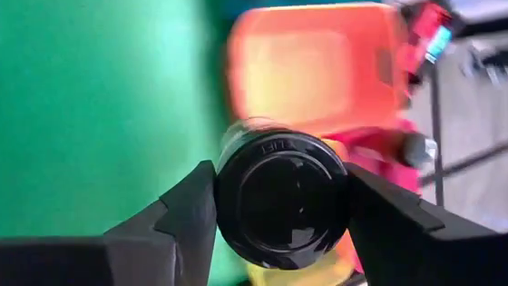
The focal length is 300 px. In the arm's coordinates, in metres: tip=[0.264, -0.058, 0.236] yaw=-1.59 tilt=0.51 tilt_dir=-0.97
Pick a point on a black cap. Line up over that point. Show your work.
Black cap: pixel (229, 204)
Where the gripper would land: (281, 174)
Offset right in the picture ≈ -0.024 m
Offset up in the picture ≈ -0.005 m
Picture right, in the arm's axes = (cos(yaw), sin(yaw)) = (cos(-1.59), sin(-1.59)) = (-0.019, -1.000)
Picture up, in the arm's axes = (-sin(yaw), cos(yaw)) = (1.000, -0.019)
Move = offset right · picture right + offset up · picture up = -0.024 · (-0.019, -1.000) + (-0.005) · (1.000, -0.019) = (-0.005, 0.024) m
Target = tip + move = (0.264, -0.058) + (-0.005, 0.024) = (0.259, -0.034) m
Distance to move = √((-0.005)² + 0.024²) = 0.025 m
Lined up before the move (within 0.02 m)? 0.025 ≥ 0.02, so no
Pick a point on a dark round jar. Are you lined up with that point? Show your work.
Dark round jar: pixel (282, 203)
Where the gripper would land: (281, 174)
Offset right in the picture ≈ -0.010 m
Offset up in the picture ≈ -0.004 m
Picture right, in the arm's axes = (cos(yaw), sin(yaw)) = (cos(-1.59), sin(-1.59)) = (-0.019, -1.000)
Picture up, in the arm's axes = (-sin(yaw), cos(yaw)) = (1.000, -0.019)
Move = offset right · picture right + offset up · picture up = -0.010 · (-0.019, -1.000) + (-0.004) · (1.000, -0.019) = (-0.004, 0.010) m
Target = tip + move = (0.264, -0.058) + (-0.004, 0.010) = (0.260, -0.048) m
Distance to move = √((-0.004)² + 0.010²) = 0.011 m
Lined up (within 0.02 m)? 0.011 < 0.02, so yes
